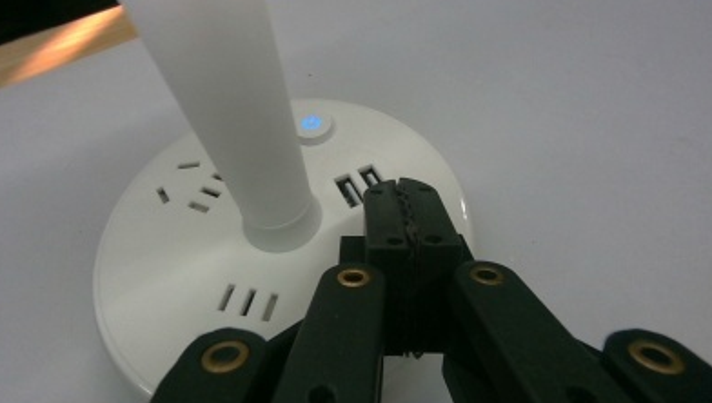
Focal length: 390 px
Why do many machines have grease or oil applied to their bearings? Lubrication reduces friction and wear between the moving parts.
how far between the tall stem at 229,111 and the small button at 315,127
Round it. approx. 7 centimeters
distance from camera to the tall stem at 229,111? Round it. approx. 7 centimeters
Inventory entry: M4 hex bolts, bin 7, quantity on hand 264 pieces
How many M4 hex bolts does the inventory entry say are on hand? The entry lists 264 pieces on hand.
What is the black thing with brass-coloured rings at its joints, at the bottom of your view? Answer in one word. Gripper
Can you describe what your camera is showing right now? A round white device with slots in its top and a pale upright column sits on a light grey surface. A small button on it glows blue, and my black gripper reaches in from the bottom of the view with its jaws together. A strip of something wood-coloured shows in the upper left corner.
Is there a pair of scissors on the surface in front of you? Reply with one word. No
